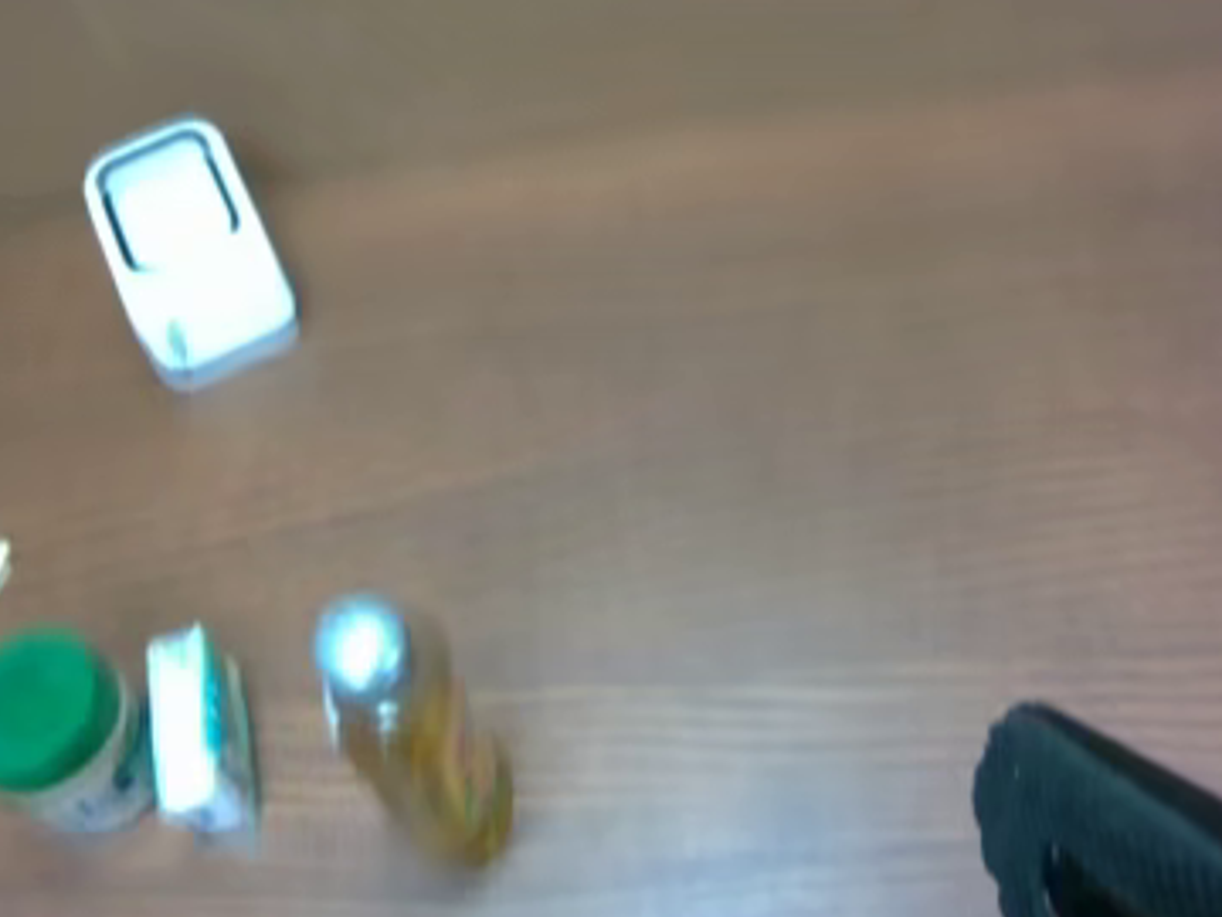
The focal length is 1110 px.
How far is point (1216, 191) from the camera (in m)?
0.588
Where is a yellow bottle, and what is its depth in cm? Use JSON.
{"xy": [432, 762], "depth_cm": 38.6}
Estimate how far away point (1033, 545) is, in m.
0.489
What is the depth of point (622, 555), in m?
0.529
